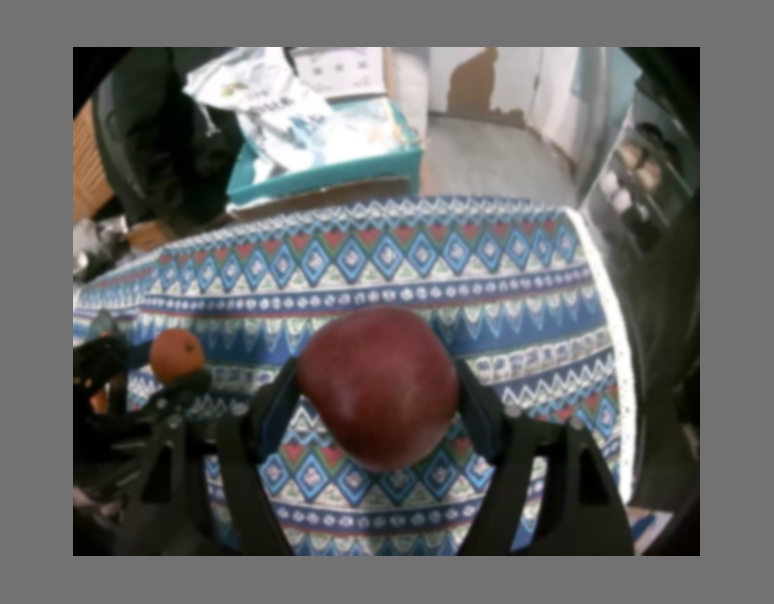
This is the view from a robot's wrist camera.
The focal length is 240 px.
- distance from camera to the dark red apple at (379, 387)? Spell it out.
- Eight centimetres
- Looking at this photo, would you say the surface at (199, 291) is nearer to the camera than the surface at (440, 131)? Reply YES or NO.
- YES
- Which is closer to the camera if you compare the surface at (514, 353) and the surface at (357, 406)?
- The surface at (357, 406)
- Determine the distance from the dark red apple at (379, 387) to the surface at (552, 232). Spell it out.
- Twenty-seven centimetres
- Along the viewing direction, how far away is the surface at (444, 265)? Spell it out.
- Twenty-three centimetres
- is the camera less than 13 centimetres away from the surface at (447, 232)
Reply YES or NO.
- NO
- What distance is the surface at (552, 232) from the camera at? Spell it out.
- Twenty-two centimetres
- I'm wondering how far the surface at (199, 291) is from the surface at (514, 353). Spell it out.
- Thirty-five centimetres
